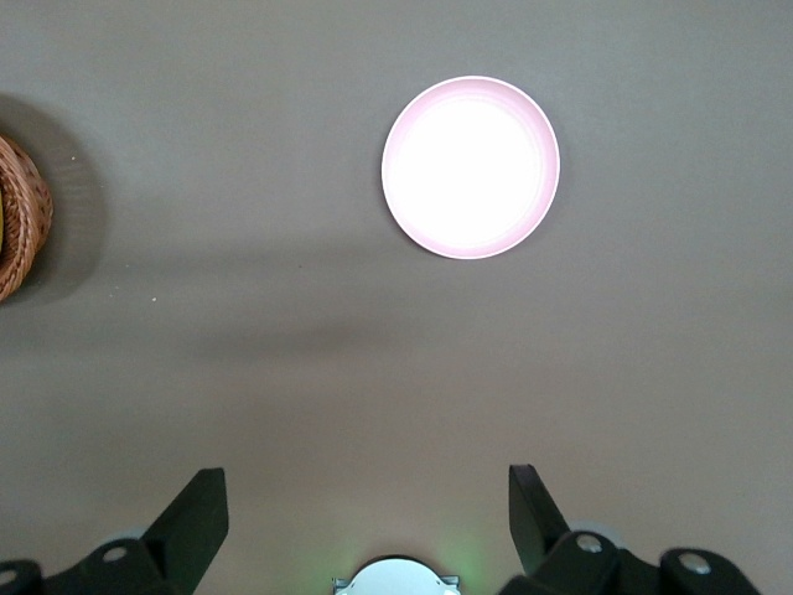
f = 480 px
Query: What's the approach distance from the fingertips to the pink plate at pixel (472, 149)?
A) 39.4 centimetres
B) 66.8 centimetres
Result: A
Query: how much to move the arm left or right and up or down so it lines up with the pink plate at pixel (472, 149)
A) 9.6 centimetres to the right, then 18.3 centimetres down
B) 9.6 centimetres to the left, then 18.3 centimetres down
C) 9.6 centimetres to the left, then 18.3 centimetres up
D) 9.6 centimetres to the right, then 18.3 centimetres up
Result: D
